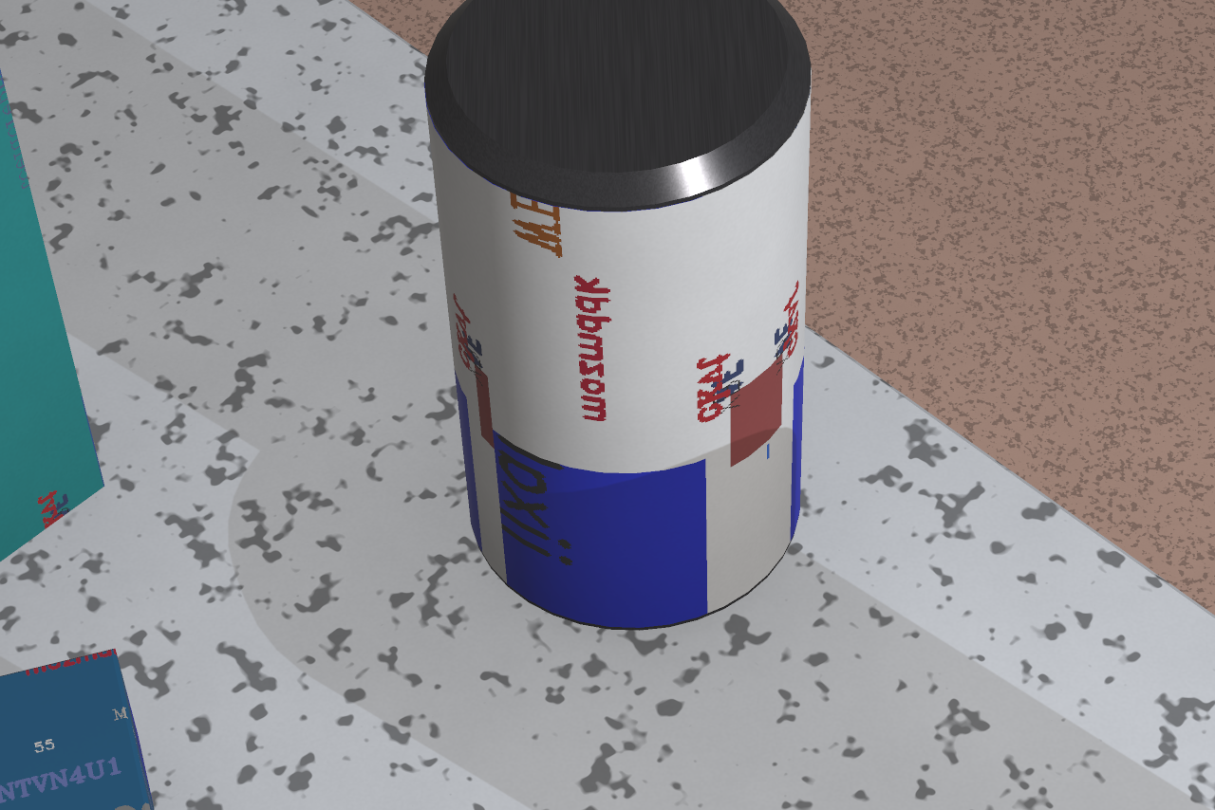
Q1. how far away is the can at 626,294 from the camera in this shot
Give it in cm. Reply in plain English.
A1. Roughly 49.4 centimetres from the viewpoint.

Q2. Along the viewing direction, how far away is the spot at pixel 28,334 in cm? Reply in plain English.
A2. It's roughly 55.5 centimetres from the lens.

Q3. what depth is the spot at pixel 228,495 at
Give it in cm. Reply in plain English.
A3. I'd say 59.5 centimetres.

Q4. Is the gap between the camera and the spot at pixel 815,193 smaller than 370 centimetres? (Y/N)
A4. Y.

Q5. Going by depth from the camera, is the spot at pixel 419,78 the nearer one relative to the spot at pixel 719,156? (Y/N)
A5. N.

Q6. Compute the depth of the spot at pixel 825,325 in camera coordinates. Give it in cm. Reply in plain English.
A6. 144.5 centimetres, roughly.

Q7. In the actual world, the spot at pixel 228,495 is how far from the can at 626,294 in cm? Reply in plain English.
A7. The distance is about 13.4 centimetres.

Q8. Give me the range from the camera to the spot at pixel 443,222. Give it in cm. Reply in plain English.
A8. The depth is 51.2 centimetres.

